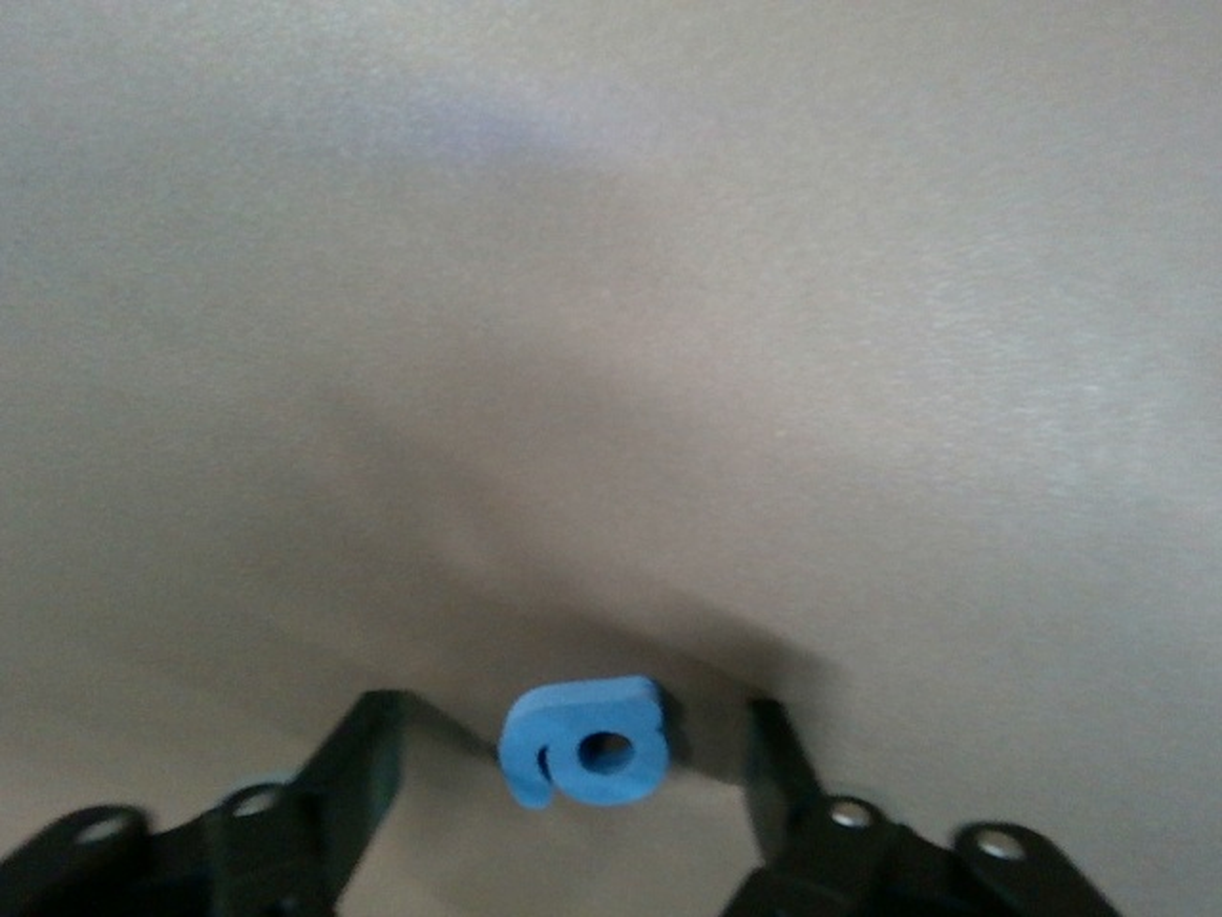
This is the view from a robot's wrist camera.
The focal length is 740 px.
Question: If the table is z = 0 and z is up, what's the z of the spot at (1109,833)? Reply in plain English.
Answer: It's 0 mm up.

